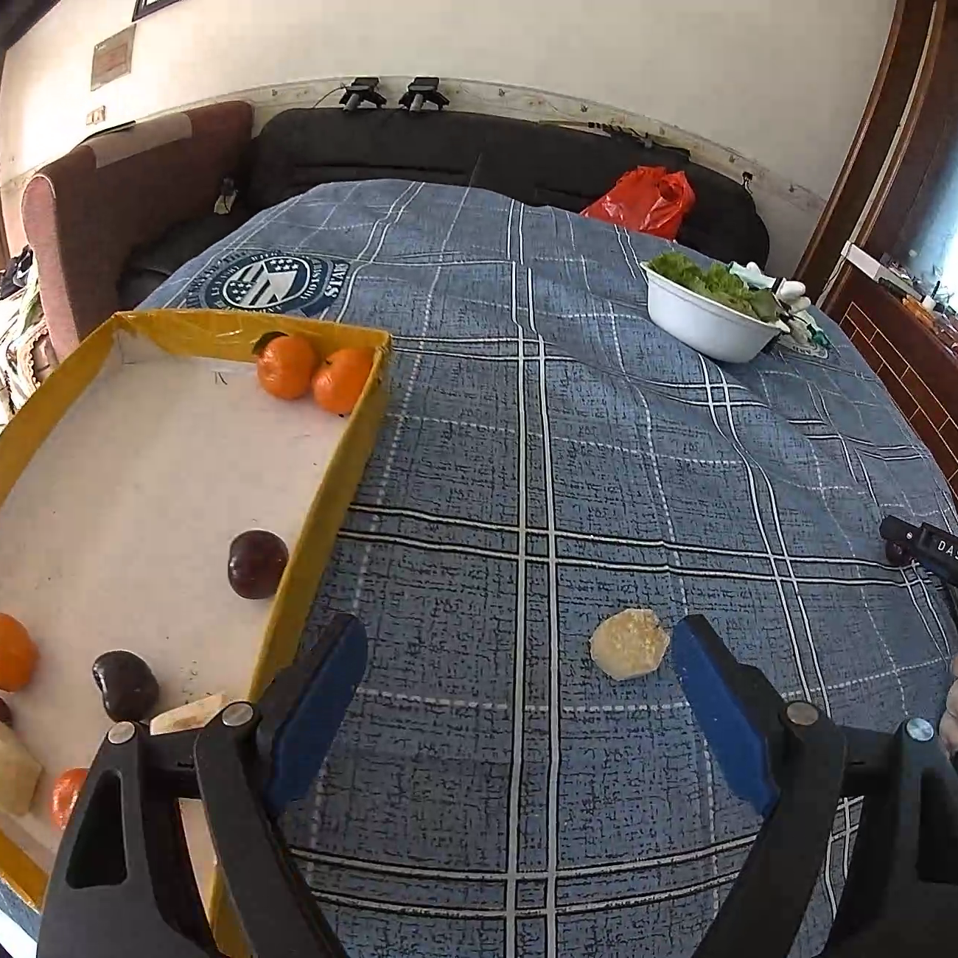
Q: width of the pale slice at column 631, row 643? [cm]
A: 3.2 cm.
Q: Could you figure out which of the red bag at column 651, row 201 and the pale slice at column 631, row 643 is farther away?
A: The red bag.
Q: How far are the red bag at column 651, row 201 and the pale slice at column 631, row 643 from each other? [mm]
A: 1113 mm.
